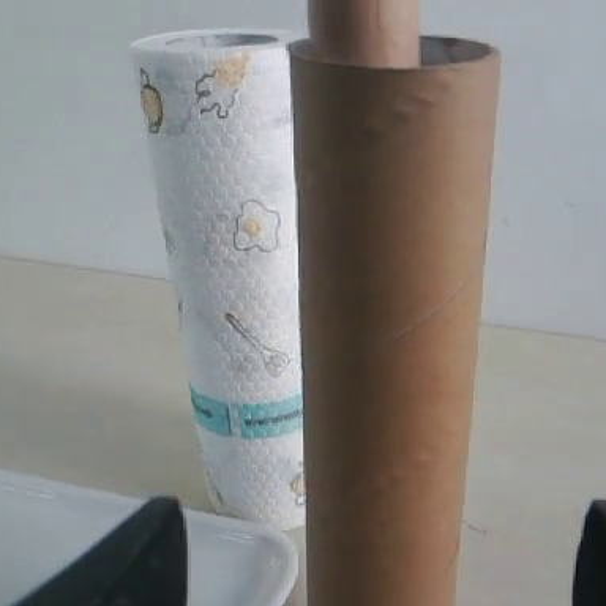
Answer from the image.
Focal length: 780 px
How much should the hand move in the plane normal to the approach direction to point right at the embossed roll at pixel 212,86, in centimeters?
You'd move 6.9 cm to the left and 6.0 cm up.
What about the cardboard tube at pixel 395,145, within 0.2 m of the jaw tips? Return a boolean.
true
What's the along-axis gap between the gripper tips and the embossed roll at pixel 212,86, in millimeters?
The embossed roll at pixel 212,86: 233 mm.
